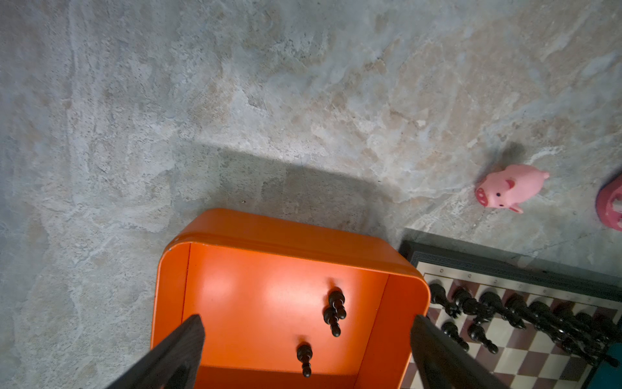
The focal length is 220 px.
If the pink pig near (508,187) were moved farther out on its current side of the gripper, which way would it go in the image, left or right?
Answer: right
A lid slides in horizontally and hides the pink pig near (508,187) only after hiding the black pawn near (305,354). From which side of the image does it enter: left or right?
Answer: left
